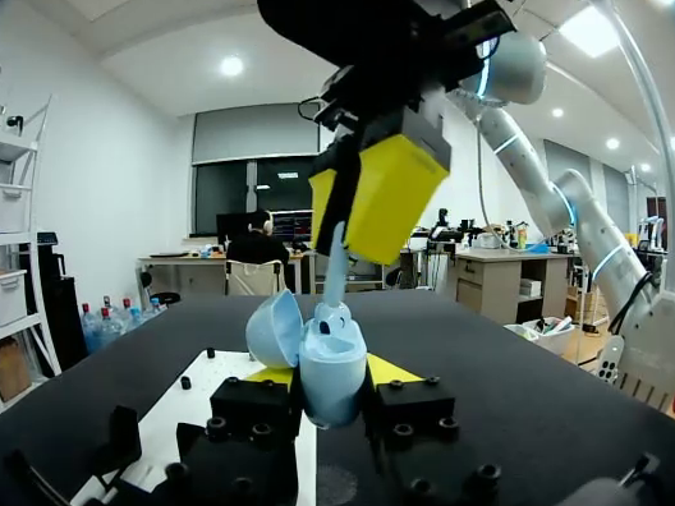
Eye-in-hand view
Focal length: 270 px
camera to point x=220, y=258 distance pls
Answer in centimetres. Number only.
214.7
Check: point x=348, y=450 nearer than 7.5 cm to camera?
Nope.
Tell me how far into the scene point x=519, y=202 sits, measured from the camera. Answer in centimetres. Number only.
277.0
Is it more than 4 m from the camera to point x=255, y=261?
Nope.
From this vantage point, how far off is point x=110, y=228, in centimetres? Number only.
172.5
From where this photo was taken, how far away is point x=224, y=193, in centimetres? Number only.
297.0
